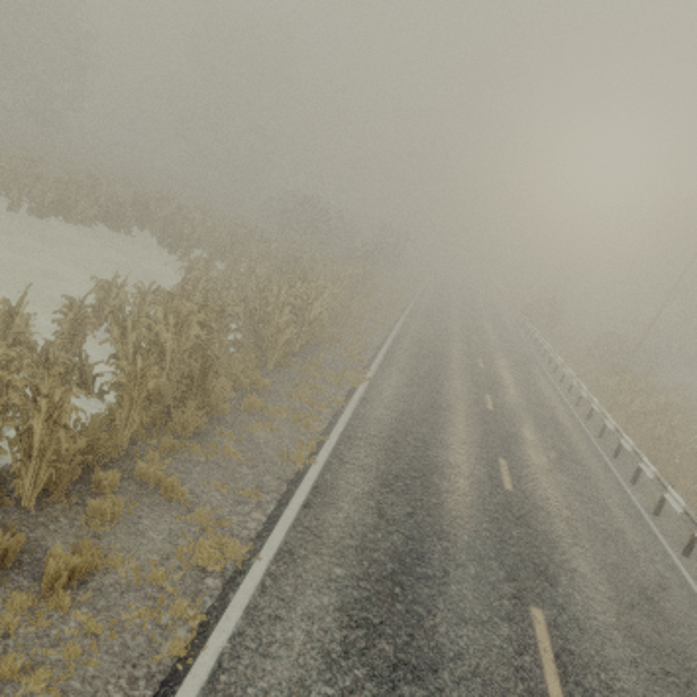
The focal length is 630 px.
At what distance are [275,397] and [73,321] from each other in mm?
4395

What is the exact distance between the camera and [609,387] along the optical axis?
25634mm

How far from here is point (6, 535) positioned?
6.22m

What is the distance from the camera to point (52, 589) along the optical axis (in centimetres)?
624

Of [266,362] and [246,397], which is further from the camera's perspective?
[266,362]

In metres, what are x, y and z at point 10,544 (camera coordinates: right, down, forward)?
(-3.35, 1.95, 6.27)

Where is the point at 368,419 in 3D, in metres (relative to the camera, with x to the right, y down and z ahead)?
(0.44, 1.57, 13.98)

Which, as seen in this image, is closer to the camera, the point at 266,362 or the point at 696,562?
the point at 696,562

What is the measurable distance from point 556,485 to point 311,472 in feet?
20.9

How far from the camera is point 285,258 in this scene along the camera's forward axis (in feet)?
99.4

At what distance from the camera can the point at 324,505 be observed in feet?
31.2

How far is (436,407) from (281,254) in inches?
625

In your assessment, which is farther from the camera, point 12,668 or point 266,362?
point 266,362

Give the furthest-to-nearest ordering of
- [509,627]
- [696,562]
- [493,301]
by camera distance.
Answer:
[493,301], [696,562], [509,627]

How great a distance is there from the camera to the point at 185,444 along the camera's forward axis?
10.1 meters

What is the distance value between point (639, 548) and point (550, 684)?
20.2 feet

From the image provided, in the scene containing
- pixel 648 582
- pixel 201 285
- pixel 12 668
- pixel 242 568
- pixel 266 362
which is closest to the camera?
pixel 12 668

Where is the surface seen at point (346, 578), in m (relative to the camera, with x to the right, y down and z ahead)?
(-0.02, 2.86, 7.87)

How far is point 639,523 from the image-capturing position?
1388 centimetres

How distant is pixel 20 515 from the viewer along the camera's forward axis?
7.16 meters
